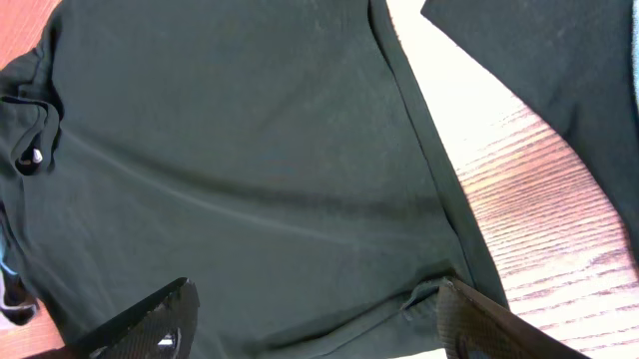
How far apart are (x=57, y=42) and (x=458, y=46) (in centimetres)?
42.0

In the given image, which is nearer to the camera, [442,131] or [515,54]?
[515,54]

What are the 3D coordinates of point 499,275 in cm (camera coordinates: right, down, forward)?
(11.7, 6.3, 20.6)

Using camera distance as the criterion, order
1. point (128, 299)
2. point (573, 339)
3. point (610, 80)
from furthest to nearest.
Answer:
1. point (128, 299)
2. point (573, 339)
3. point (610, 80)

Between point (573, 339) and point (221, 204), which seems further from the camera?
point (221, 204)

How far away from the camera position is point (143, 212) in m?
0.352

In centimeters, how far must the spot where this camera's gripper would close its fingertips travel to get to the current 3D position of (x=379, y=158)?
14.7

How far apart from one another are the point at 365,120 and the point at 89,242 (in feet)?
1.297

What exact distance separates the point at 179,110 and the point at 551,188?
0.296m

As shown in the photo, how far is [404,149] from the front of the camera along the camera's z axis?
0.712ft

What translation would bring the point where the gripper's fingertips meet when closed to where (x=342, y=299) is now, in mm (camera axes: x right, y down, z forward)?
(22, 63, 167)

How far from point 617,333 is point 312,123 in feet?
0.744

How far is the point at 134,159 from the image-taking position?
34.2 cm

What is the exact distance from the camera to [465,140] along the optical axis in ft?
0.656

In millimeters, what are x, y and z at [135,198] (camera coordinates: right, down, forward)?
(-199, 23, 354)

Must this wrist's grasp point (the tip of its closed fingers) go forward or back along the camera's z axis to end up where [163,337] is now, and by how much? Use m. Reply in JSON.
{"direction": "back", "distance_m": 0.019}

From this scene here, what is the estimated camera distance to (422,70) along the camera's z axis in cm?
20.3

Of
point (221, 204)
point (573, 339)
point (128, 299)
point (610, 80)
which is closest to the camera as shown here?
point (610, 80)

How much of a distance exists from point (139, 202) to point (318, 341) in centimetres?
23.7

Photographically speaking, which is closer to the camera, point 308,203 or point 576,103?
point 576,103

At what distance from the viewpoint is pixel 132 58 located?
31.5 cm

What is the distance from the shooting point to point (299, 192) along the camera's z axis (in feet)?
0.853

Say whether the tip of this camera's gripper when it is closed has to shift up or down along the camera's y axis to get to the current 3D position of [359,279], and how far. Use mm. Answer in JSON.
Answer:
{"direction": "down", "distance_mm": 44}

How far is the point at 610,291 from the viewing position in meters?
0.182

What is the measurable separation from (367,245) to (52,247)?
0.470 metres

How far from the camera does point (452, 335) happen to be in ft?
0.281

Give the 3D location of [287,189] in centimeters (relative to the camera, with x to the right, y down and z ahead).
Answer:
(-2.4, 1.0, 26.5)
